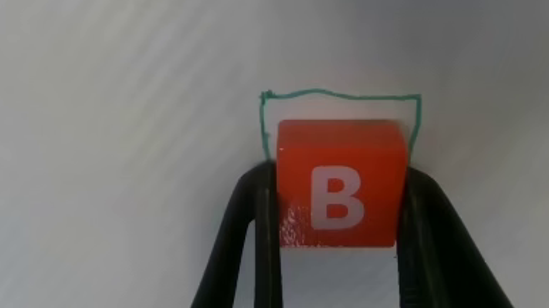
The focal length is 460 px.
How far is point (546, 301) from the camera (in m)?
0.151
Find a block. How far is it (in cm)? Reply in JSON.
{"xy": [341, 156], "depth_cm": 10.6}
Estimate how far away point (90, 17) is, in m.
0.102
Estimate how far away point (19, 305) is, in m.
0.143
